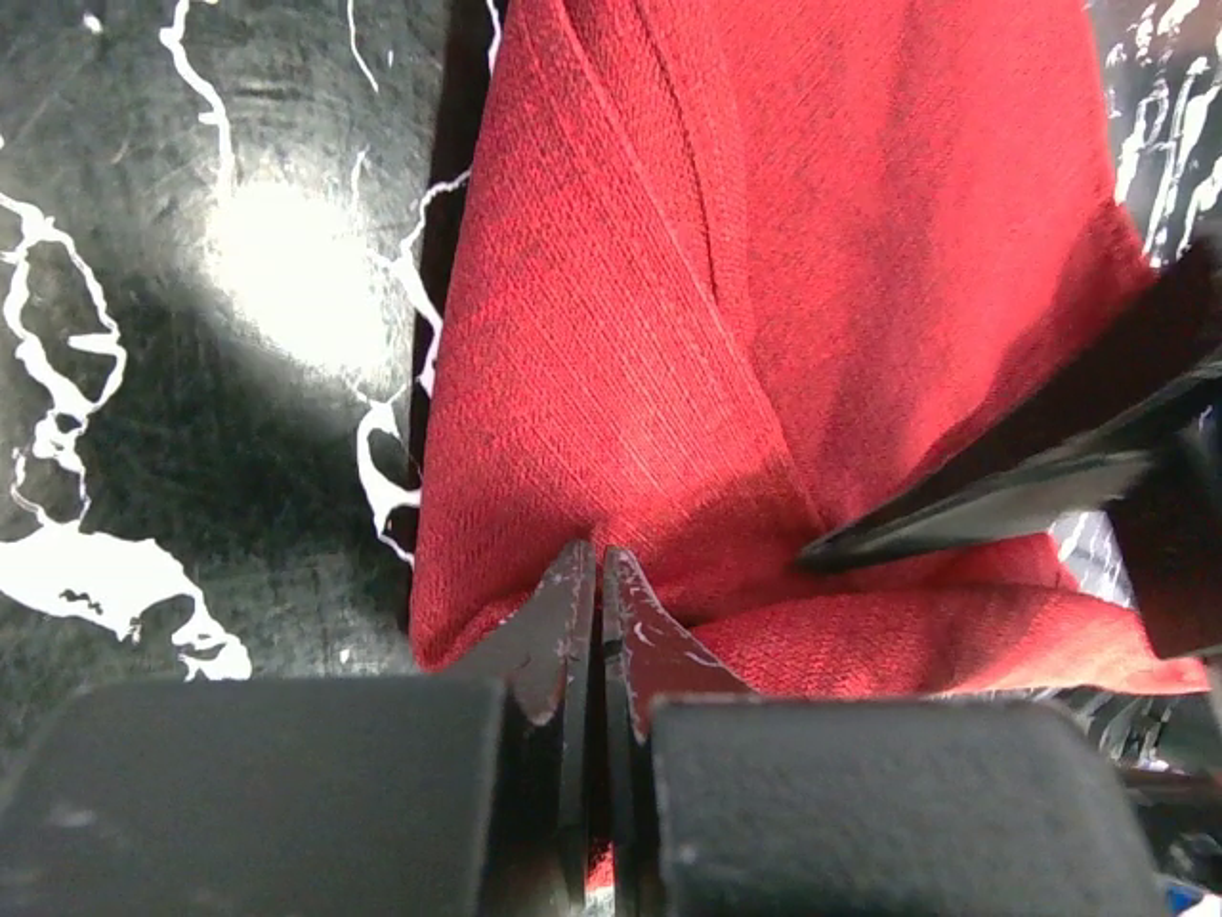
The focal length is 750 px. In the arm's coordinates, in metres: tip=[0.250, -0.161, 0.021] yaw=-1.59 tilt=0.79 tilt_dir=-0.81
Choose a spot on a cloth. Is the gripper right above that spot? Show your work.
Cloth: at (783, 243)
Spot straight below the gripper: (604, 562)
Error right in the image ≈ 0.053 m
Error up in the image ≈ 0.060 m
Image right, in the arm's axes = (cos(yaw), sin(yaw)) = (cos(-1.59), sin(-1.59)) = (-0.019, -1.000)
Image up, in the arm's axes = (-sin(yaw), cos(yaw)) = (1.000, -0.019)
Move = error right × image right + error up × image up = 0.053 × (-0.019, -1.000) + 0.060 × (1.000, -0.019) = (0.059, -0.054) m
Target = tip + move = (0.250, -0.161) + (0.059, -0.054) = (0.309, -0.215) m
Length of the move = √(0.059² + (-0.054)²) = 0.080 m
Lined up (within 0.02 m)? 0.080 ≥ 0.02, so no
